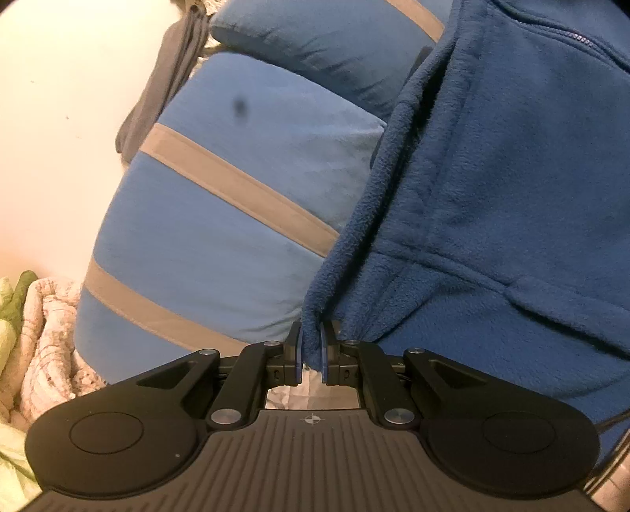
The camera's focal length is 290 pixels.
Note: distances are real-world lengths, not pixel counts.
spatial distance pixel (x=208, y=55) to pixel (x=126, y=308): 16 inches
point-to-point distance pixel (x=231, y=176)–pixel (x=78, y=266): 22 inches
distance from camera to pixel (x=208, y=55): 14 inches
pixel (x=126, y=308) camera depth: 12 inches
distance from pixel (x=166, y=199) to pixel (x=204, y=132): 4 inches
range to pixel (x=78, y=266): 22 inches
